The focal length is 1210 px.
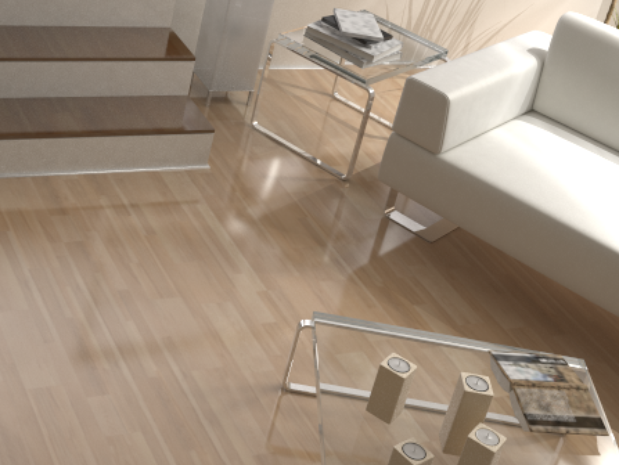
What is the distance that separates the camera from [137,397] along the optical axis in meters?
3.13

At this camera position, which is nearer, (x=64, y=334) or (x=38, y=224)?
(x=64, y=334)

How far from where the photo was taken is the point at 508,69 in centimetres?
406

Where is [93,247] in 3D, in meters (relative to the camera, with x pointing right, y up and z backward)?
(-0.65, -0.04, -3.64)

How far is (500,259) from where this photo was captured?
4.15m

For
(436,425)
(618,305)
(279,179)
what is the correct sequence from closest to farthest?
1. (436,425)
2. (618,305)
3. (279,179)

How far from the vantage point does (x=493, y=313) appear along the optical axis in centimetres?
386

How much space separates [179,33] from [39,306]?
5.65 ft

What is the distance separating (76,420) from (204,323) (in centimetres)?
56

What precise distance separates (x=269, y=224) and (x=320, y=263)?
0.24 metres

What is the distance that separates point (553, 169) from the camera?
389cm

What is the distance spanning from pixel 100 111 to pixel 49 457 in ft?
4.89

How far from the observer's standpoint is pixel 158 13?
4.34 m

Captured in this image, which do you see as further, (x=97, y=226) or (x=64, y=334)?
(x=97, y=226)

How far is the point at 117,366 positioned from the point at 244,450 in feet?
1.36

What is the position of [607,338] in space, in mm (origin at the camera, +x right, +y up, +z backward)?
(918, -319, -3897)

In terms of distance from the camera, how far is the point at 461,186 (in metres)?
3.81

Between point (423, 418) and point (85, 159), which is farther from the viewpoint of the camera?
point (85, 159)

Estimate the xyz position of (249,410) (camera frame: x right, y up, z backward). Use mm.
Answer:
(-156, -452, -3196)

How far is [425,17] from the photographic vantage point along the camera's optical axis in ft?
17.3

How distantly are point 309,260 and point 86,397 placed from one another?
3.32 feet

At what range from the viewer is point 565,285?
3.71m

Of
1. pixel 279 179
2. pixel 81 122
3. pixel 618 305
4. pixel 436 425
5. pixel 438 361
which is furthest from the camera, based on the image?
pixel 279 179
